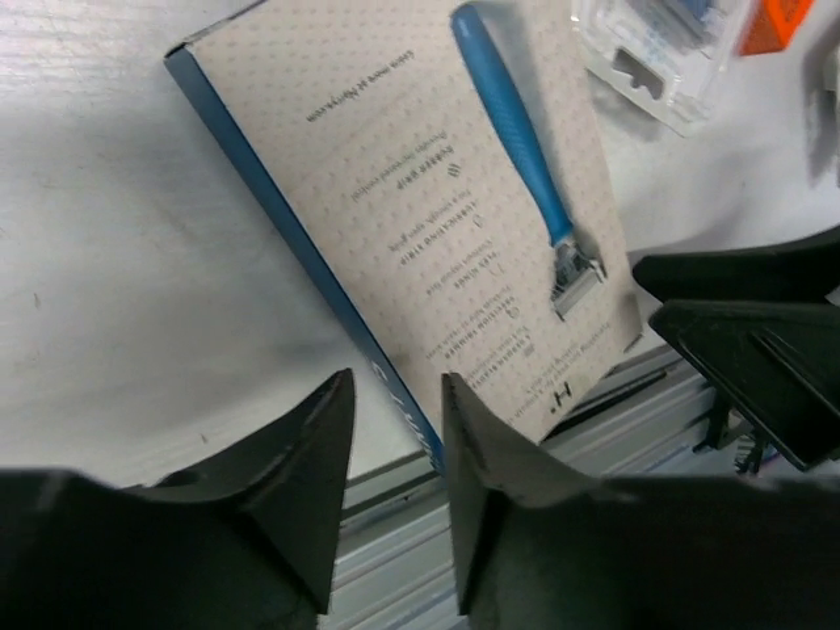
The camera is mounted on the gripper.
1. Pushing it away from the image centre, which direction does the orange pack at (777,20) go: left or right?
right
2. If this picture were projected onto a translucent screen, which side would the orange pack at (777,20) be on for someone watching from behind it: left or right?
left
